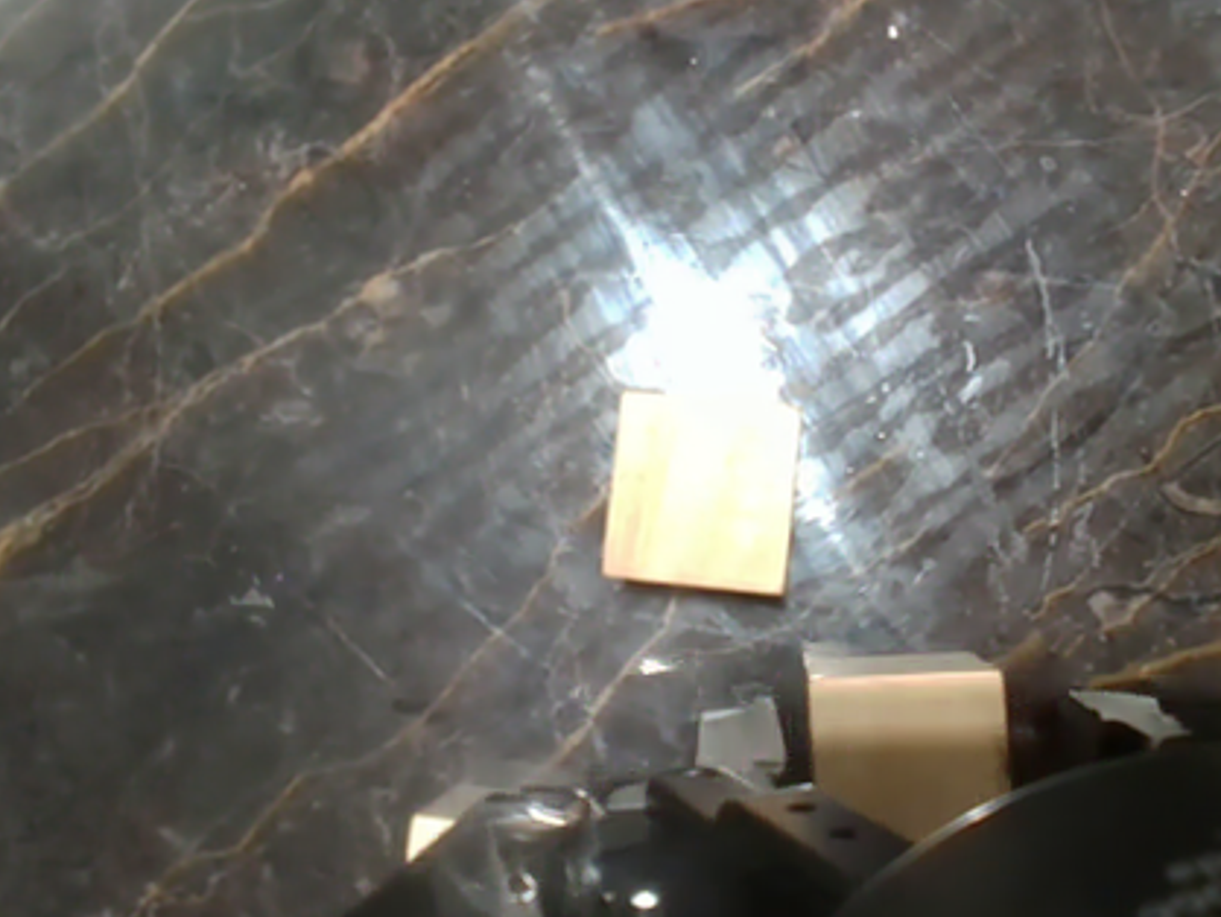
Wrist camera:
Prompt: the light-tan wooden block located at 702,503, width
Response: 2.9cm

